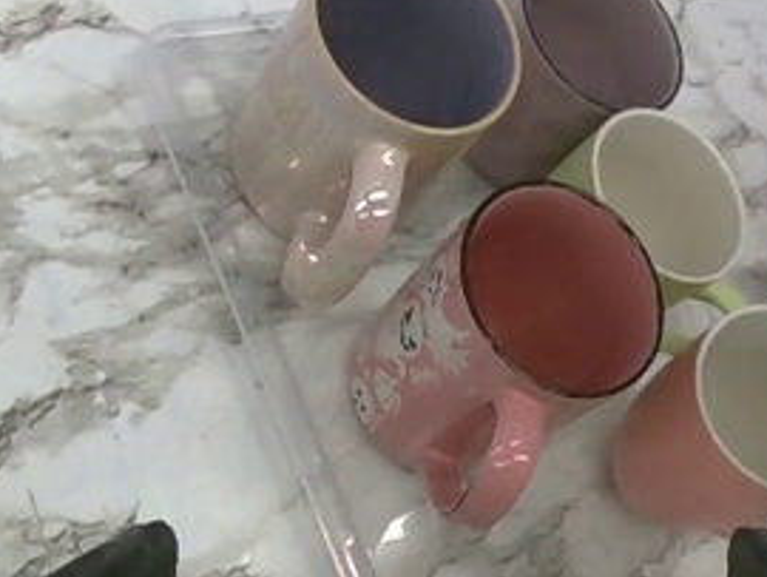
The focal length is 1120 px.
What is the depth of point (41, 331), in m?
0.431
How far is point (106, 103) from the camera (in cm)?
47.3
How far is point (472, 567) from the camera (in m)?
0.493
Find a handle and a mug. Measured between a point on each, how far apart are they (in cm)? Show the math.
Handle: at (330, 254), depth: about 41.2 cm
Mug: at (387, 72), depth: about 44.1 cm
Offset across the image: about 7.8 cm
Depth offset = 44.1 - 41.2 = 2.9 cm
Total distance = sqrt(offset across the image^2 + depth offset^2) = sqrt(7.8^2 + 2.9^2) = 8.3 cm
